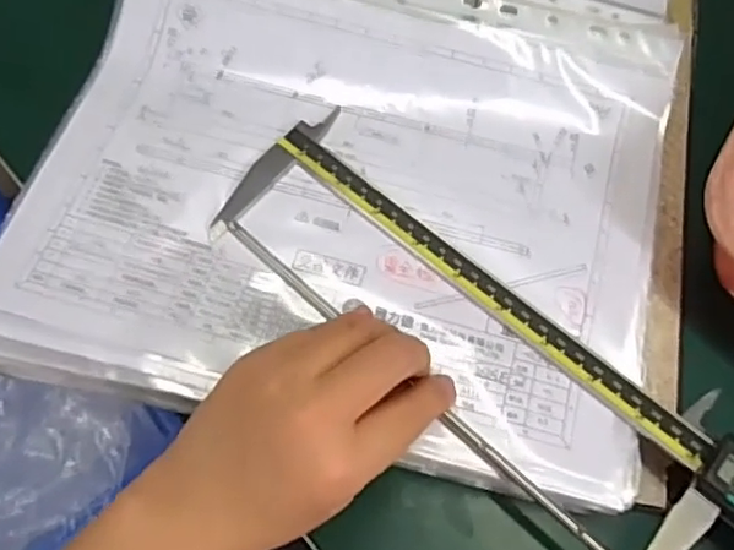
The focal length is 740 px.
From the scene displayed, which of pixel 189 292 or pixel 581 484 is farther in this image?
pixel 189 292

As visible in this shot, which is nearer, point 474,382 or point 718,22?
point 474,382

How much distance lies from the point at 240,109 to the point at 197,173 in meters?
0.04

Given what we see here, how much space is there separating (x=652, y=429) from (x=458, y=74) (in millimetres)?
200

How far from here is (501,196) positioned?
0.37 m

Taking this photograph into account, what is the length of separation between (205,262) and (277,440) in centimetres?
11.7

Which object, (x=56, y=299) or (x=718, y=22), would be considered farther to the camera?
(x=718, y=22)

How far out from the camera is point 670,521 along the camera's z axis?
312 mm

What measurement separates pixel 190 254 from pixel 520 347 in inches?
6.41

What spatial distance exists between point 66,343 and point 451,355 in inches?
6.90

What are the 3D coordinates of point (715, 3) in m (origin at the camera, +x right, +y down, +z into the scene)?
(0.337, -0.264, 0.678)

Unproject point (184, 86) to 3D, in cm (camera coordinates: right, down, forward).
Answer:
(-9.8, -10.3, 39.9)

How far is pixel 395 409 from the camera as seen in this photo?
0.29 m

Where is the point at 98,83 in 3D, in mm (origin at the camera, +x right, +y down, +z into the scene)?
(-145, -105, 401)

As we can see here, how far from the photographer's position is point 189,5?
0.40 meters

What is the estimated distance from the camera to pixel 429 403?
1.009ft

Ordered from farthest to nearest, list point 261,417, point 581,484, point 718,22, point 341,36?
1. point 718,22
2. point 341,36
3. point 581,484
4. point 261,417

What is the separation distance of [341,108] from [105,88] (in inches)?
5.03

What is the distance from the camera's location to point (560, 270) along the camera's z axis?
35.3 centimetres

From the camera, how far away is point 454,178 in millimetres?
375

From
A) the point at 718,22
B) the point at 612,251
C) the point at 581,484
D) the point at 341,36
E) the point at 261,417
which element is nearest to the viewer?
the point at 261,417

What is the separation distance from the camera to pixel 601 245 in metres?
0.36

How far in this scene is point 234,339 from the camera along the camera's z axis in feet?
1.13
